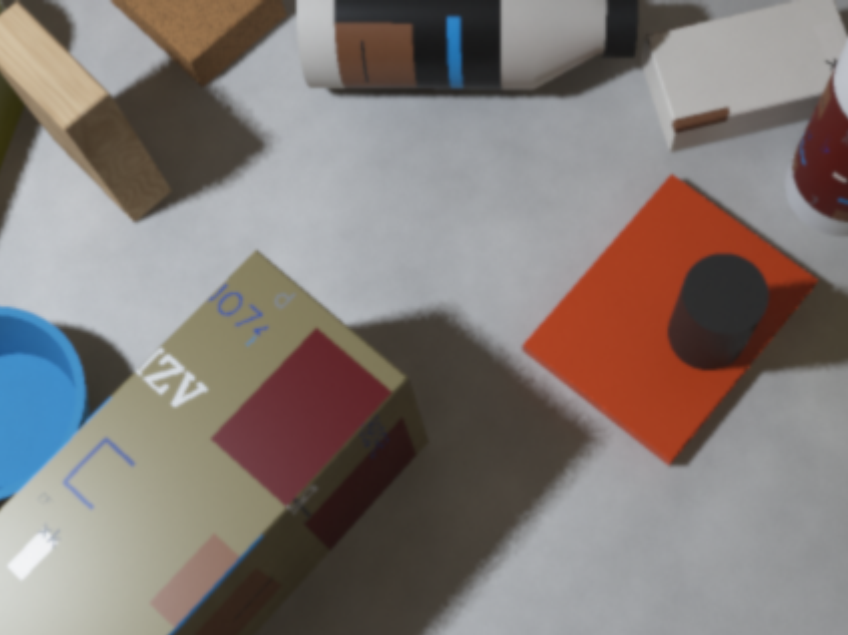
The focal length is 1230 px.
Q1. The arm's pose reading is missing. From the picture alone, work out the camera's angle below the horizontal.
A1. ~70°

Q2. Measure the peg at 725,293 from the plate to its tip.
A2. ~4.6 cm

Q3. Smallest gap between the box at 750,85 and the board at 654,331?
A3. ~1.4 cm

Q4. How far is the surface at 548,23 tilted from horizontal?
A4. ~44°

